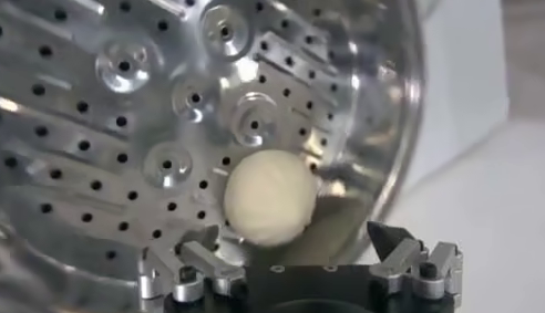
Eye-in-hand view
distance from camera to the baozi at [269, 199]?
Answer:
25.4 centimetres
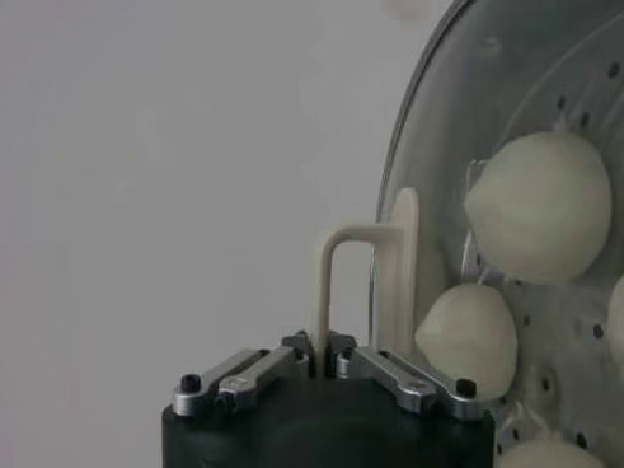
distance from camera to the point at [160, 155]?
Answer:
48.6 centimetres
